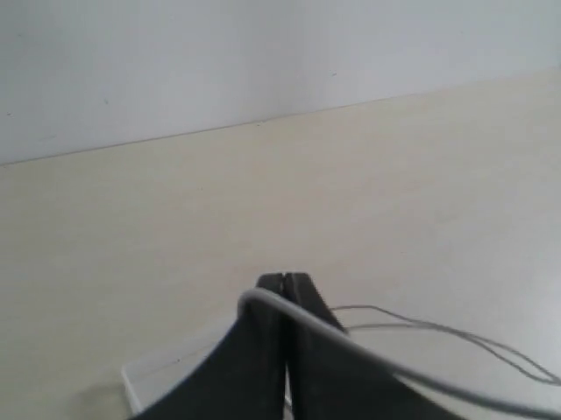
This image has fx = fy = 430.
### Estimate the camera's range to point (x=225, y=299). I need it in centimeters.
26.6 centimeters

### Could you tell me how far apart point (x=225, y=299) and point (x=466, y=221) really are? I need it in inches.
8.8 inches

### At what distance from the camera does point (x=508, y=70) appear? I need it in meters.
0.680 meters

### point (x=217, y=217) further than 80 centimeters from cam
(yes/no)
No

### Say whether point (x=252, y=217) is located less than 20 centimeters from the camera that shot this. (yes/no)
No

